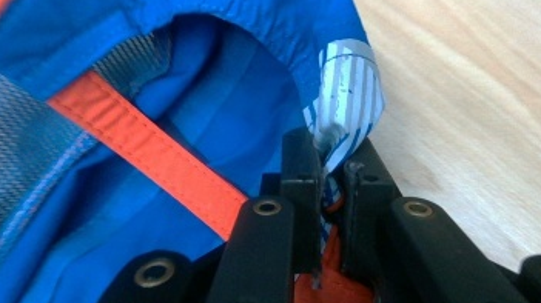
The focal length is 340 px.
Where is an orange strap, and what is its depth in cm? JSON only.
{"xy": [88, 102], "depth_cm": 8.4}
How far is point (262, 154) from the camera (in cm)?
10.2
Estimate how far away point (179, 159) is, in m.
0.088
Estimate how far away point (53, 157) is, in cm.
9.4
